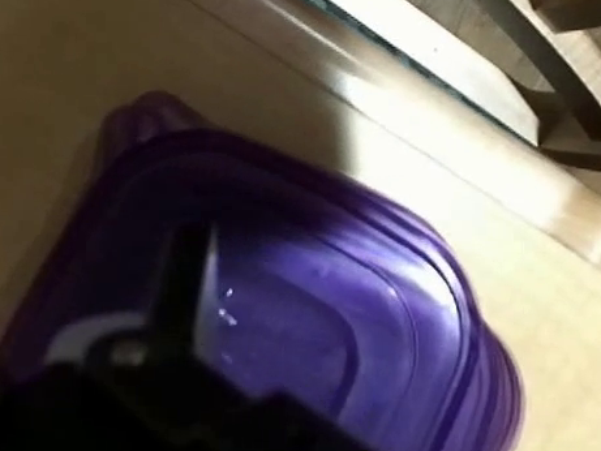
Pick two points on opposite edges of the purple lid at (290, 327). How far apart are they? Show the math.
Physical span ≈ 19.5 cm
Opposite edges: (69, 224), (513, 432)
Span in the image = √((513 - 69)² + (432 - 224)²) = 490 px
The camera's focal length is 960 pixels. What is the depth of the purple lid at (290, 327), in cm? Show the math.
Depth = focal length × physical span / span in the image = 960 × 19.5 / 490 = 38.2 cm
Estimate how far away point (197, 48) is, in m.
0.364
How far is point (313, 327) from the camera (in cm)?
35.2
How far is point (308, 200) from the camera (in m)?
0.346
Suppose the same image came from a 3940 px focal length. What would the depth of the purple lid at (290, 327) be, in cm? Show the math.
Depth = focal length × physical span / span in the image = 3940 × 19.5 / 490 = 156.8 cm
